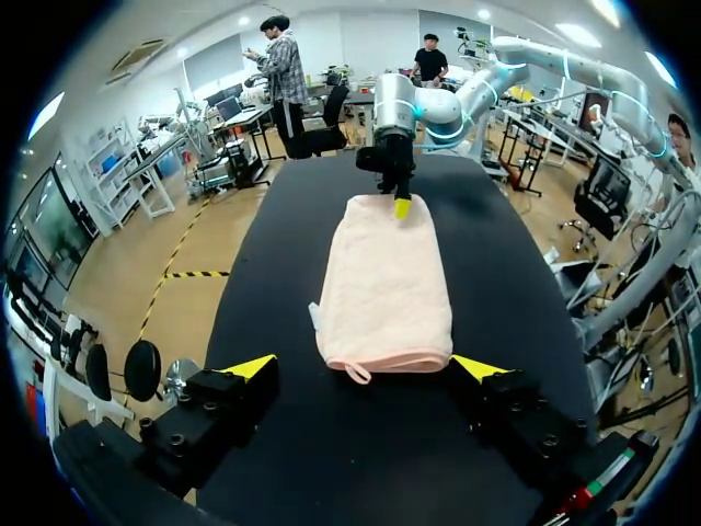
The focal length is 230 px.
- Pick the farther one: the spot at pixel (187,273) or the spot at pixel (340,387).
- The spot at pixel (187,273)
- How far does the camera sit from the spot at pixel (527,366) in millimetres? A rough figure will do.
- 275 mm
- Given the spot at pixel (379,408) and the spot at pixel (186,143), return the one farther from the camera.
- The spot at pixel (186,143)
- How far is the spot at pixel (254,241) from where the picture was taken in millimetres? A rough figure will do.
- 464 mm
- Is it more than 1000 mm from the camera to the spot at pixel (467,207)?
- No
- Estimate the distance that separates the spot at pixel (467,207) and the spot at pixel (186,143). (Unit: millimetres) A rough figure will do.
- 2750 mm
